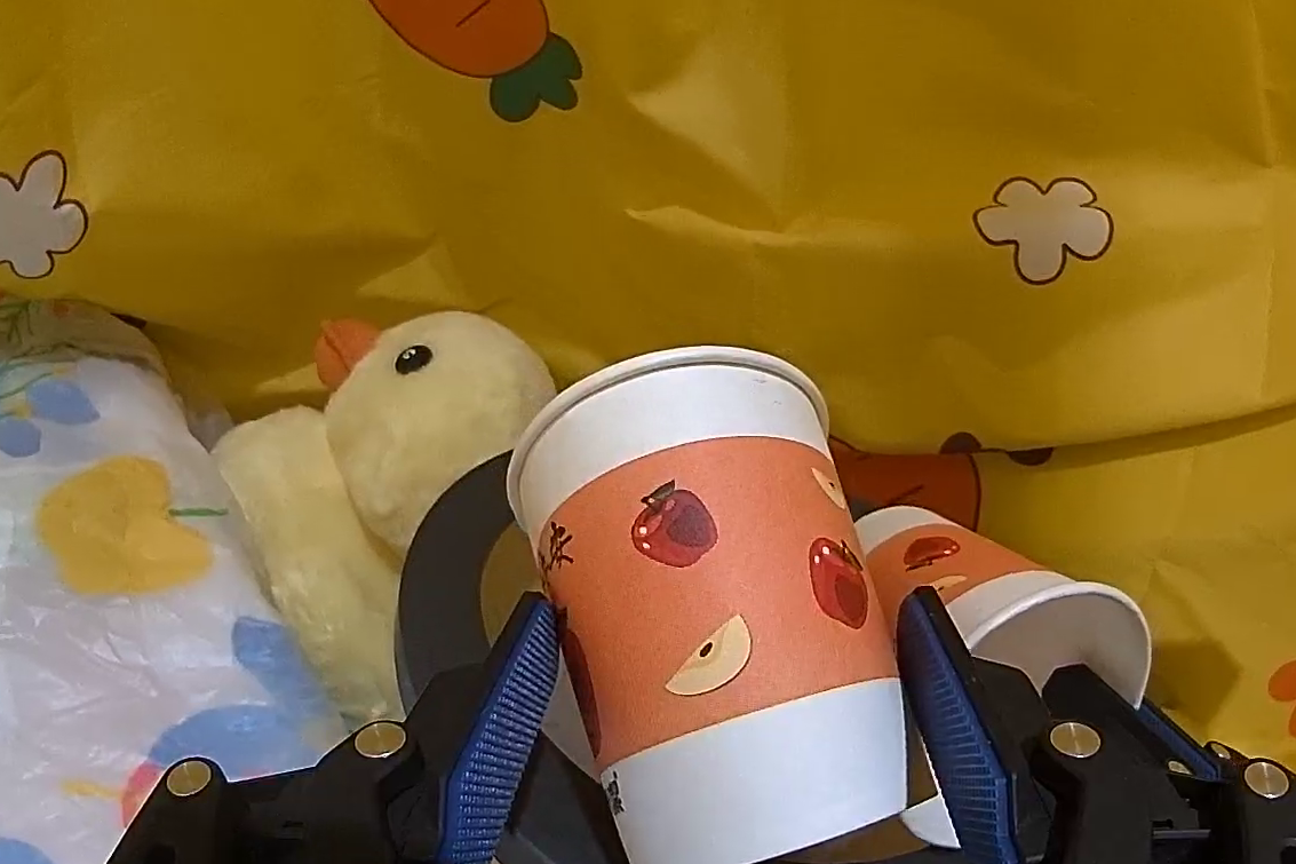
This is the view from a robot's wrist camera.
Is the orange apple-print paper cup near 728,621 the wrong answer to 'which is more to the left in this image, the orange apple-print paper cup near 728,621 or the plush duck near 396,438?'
Yes
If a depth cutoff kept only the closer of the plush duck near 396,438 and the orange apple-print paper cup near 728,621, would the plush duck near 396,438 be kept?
No
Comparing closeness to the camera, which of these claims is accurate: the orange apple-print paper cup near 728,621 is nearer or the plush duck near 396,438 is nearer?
The orange apple-print paper cup is nearer
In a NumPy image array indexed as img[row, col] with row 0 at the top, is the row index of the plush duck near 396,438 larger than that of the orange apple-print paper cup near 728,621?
No
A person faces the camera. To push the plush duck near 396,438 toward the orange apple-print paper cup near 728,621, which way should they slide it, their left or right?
Left
